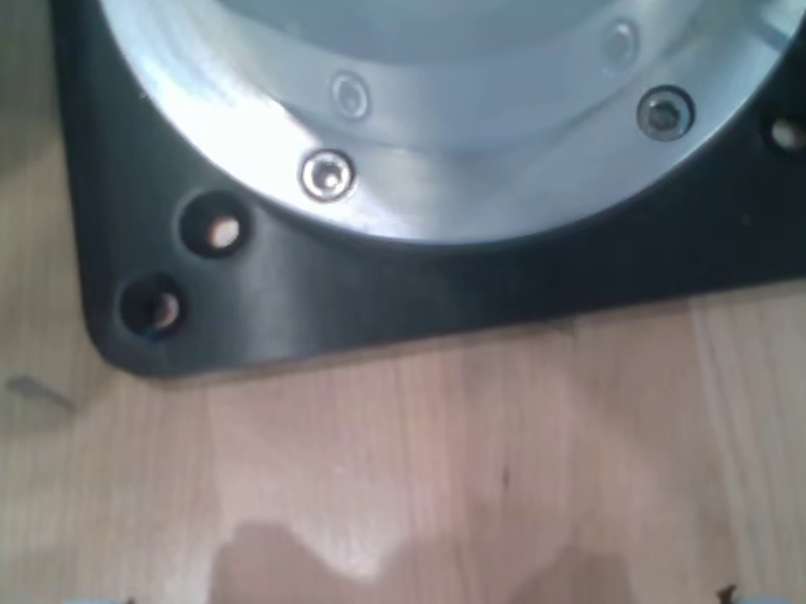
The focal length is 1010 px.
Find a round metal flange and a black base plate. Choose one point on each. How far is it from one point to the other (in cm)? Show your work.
Round metal flange: pixel (480, 80), depth ≈ 10.9 cm
Black base plate: pixel (748, 214), depth ≈ 16.1 cm
Difference in the image plane ≈ 4.5 cm
Depth difference = 16.1 − 10.9 = 5.2 cm
Distance = √(difference in the image plane² + depth difference²) = √(4.5² + 5.2²) = 6.9 cm
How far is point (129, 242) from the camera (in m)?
0.174
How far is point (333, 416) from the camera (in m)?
0.173
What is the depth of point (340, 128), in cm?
13.6
